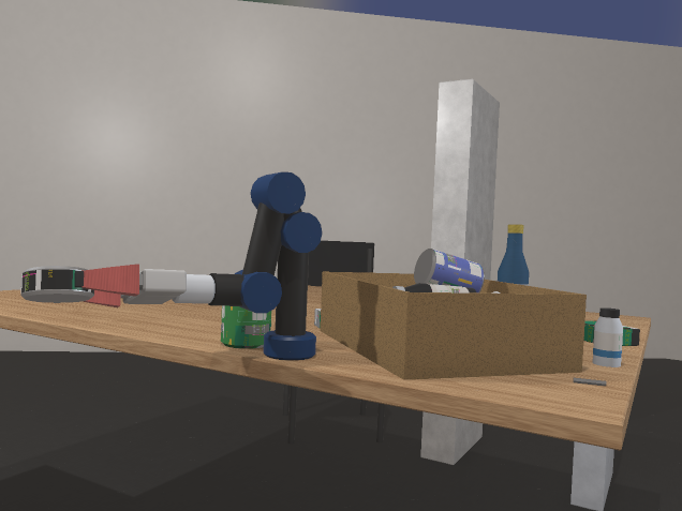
From where the picture was taken, the bottle located at <608, 339> is about 94.0 cm away.
The distance of the can located at <448, 270> from the bottle located at <608, 339> is about 28.1 cm.
The spot at pixel <270, 299> has a depth from the camera of 87.7 cm.
Straight-line distance, the spot at pixel <43, 477> to the spot at pixel <574, 296>: 191.1 cm.
The z-distance from the camera to the can located at <448, 270> is 103.3 cm.
